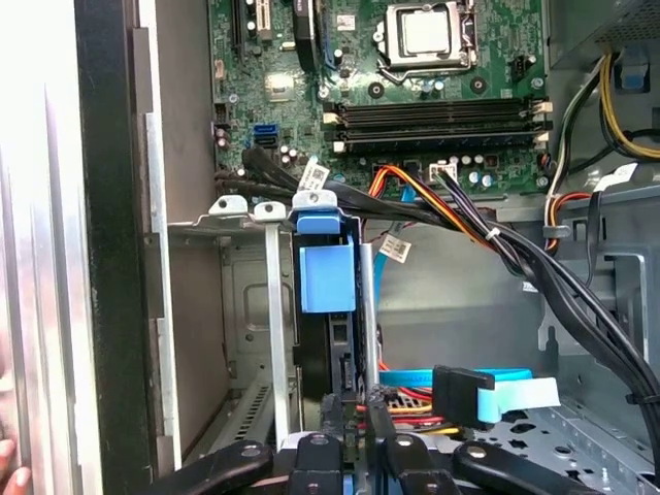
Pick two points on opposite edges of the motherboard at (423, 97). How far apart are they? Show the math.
True size ≈ 24.1 cm
Opposite edges: (213, 97), (545, 97)
Size in pixels = 545 − 213 = 332 px
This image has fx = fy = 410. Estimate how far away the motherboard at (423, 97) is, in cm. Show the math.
Depth = focal length × true size ÷ size in pixels = 410 × 24.1 ÷ 332 = 29.8 cm
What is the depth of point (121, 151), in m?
0.144
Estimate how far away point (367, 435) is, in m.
0.131
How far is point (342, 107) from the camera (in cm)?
28.7
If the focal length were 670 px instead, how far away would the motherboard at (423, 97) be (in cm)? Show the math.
Depth = focal length × true size ÷ size in pixels = 670 × 24.1 ÷ 332 = 48.6 cm
